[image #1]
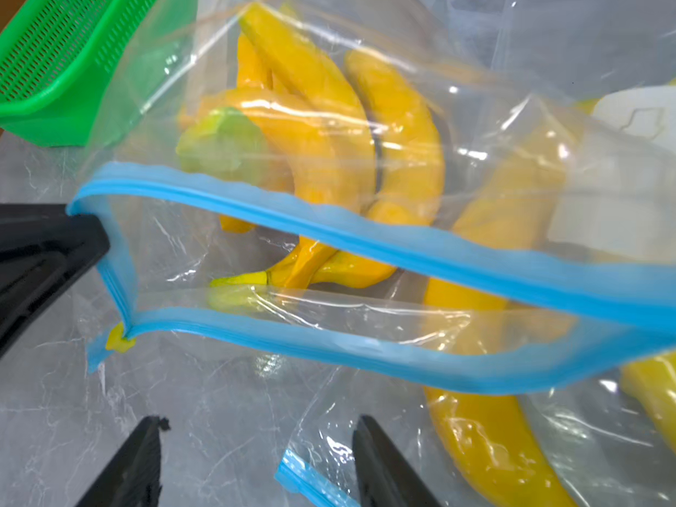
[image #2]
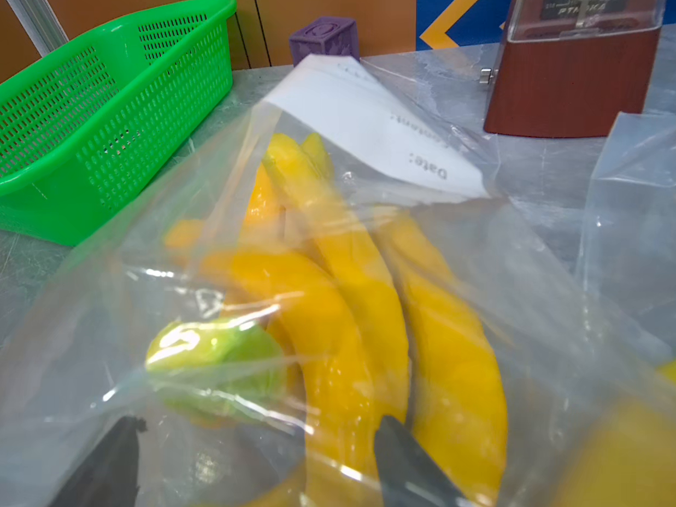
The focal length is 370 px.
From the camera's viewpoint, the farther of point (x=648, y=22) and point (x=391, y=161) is point (x=648, y=22).
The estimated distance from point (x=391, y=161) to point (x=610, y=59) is 225 millimetres.
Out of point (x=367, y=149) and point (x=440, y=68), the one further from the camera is point (x=440, y=68).
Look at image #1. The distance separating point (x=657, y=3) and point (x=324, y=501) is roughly 317 millimetres.
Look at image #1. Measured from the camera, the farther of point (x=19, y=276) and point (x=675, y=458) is point (x=675, y=458).
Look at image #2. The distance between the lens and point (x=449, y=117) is 354 millimetres.
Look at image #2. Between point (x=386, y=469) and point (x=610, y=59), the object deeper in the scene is point (x=610, y=59).
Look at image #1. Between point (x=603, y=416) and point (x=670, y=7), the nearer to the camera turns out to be point (x=603, y=416).
